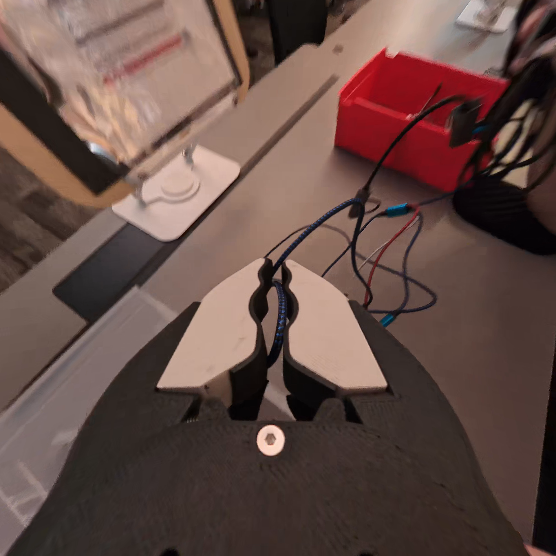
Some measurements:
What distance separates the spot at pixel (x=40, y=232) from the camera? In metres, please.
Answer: 1.312m
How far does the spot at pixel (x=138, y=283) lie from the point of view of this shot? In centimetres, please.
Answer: 38.2cm
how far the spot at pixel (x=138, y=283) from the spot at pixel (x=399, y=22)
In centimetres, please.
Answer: 125.2cm
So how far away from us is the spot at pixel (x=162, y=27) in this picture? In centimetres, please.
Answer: 27.3cm
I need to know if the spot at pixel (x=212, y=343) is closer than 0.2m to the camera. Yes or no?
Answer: Yes
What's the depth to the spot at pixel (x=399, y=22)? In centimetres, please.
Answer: 85.3cm
